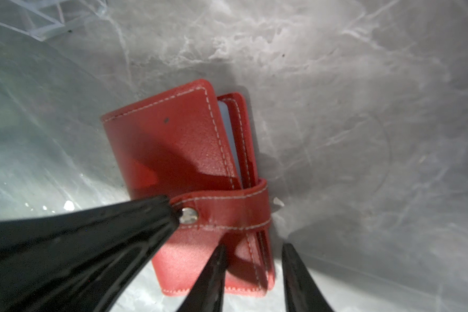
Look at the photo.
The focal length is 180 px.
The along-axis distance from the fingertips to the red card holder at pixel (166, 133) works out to 1.9 cm.
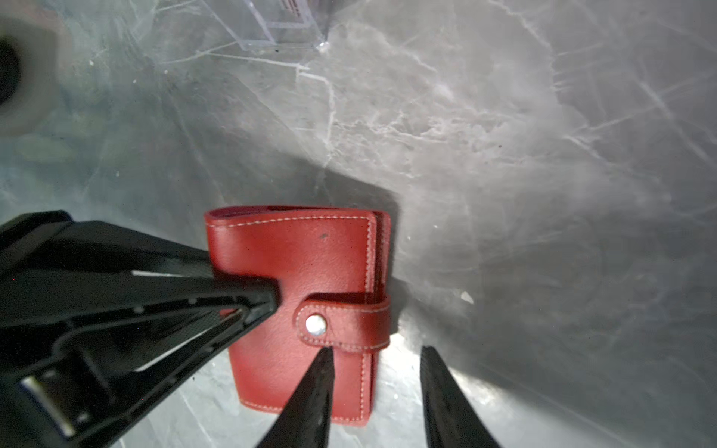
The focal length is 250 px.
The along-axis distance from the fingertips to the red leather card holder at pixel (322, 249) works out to 3.0 cm.
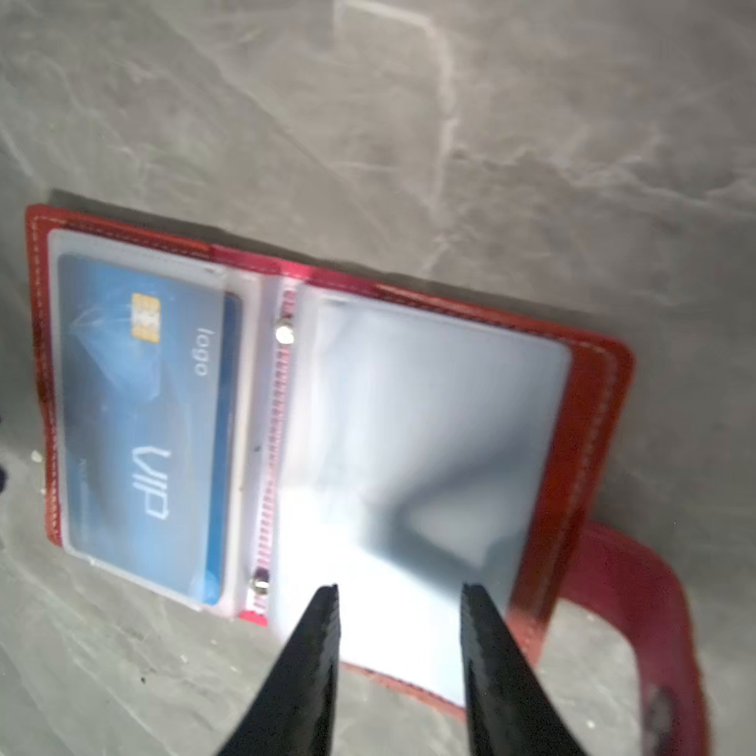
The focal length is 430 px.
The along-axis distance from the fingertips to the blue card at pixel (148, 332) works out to 4.3 cm.
